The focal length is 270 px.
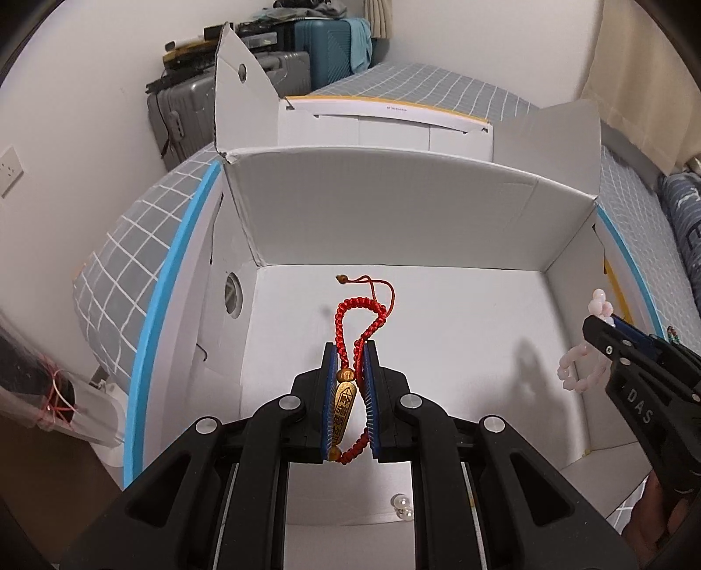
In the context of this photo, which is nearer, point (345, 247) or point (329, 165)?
point (329, 165)

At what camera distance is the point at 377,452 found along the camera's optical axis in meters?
0.067

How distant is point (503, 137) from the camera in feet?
1.068

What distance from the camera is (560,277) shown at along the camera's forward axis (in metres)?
0.237

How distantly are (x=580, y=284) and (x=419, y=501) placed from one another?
0.918ft

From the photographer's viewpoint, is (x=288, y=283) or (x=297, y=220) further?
(x=288, y=283)

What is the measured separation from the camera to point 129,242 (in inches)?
9.90

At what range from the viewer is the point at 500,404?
184mm

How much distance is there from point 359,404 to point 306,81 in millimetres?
876

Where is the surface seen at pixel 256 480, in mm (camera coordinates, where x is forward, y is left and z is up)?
(48, 22, -45)

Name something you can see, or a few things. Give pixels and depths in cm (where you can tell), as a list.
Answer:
- red braided cord bracelet [370, 304]
- open white cardboard box [394, 211]: 19.9 cm
- pink bracelet [578, 373]

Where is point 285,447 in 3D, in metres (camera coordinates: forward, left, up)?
(0.065, 0.018, -0.045)

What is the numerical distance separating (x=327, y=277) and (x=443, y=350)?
121 millimetres

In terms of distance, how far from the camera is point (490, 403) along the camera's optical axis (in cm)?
18.5

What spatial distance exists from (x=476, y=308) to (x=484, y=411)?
97 millimetres

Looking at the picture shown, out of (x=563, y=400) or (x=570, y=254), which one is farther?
(x=570, y=254)

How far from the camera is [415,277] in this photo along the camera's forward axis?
0.818ft

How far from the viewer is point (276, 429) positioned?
0.216 feet
